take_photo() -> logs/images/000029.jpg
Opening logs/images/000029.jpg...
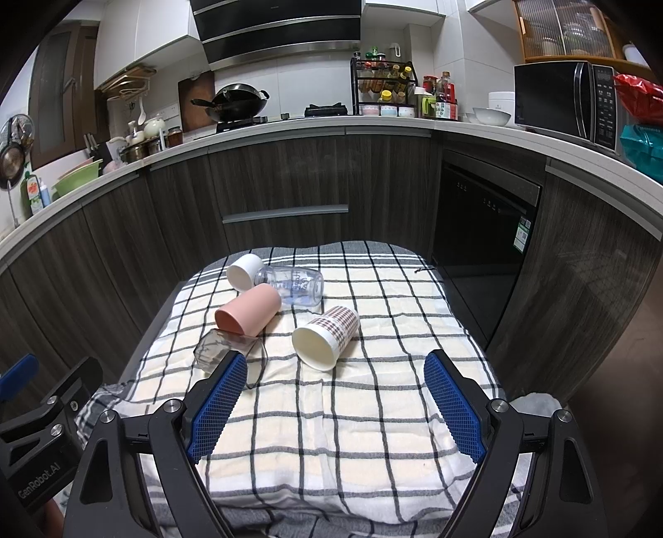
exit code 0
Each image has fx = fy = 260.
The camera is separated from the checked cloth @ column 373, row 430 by twenty-seven centimetres.
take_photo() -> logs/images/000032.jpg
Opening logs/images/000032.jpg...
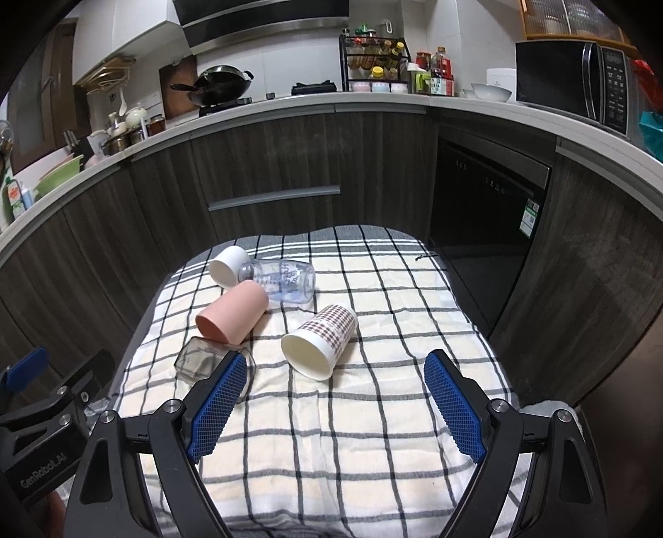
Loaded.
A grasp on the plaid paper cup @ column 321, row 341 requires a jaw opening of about six centimetres.
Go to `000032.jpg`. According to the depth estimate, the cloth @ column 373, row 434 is twenty-five centimetres from the camera.
